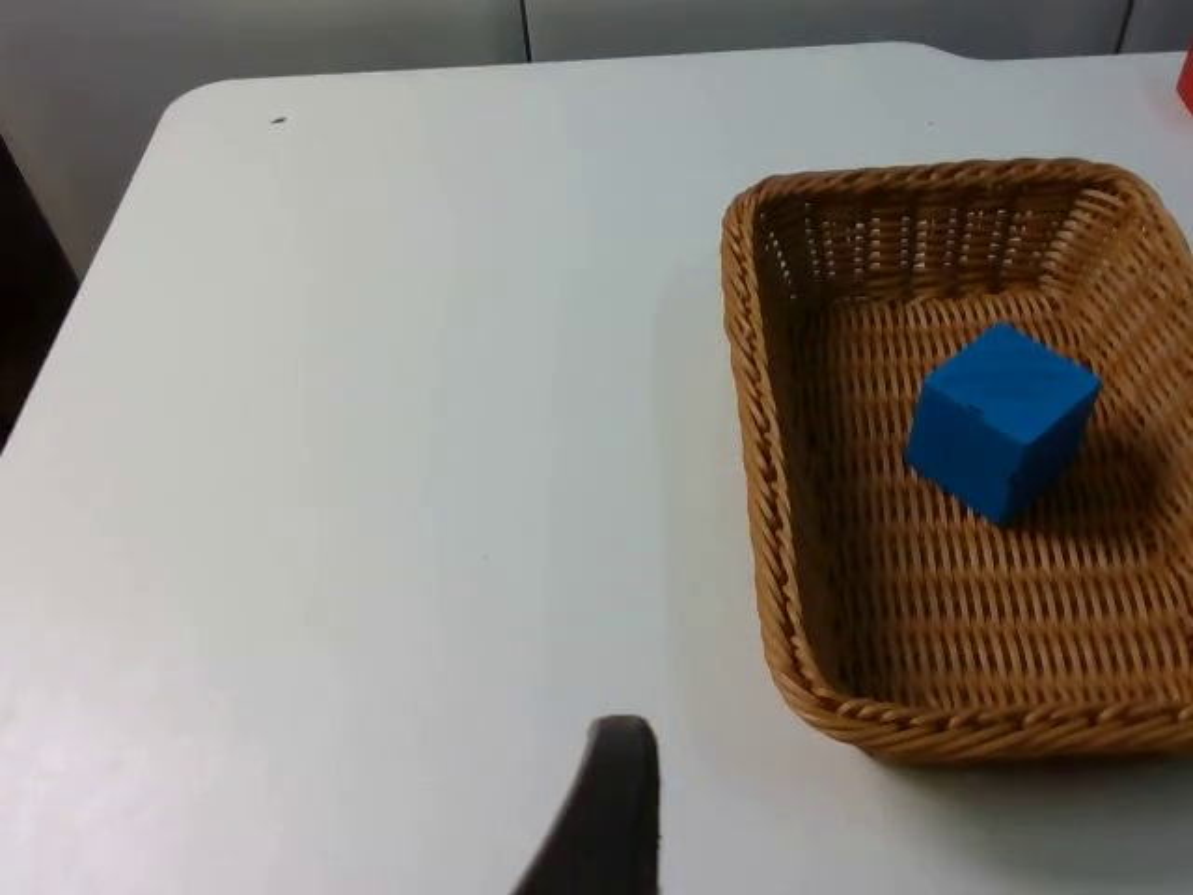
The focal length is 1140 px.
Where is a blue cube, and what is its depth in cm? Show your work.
Position in the image: (1001, 420)
Edge pixels: (955, 496), (1043, 343)
Span in pixels = sqrt((1043 - 955)**2 + (496 - 343)**2) = 177 px
Actual span ~ 7.2 cm
Depth = focal length * actual span / span in pixels = 1140 * 7.2 / 177 = 46.4 cm
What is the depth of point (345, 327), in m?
0.608
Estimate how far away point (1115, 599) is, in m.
0.455
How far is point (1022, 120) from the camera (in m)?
0.688
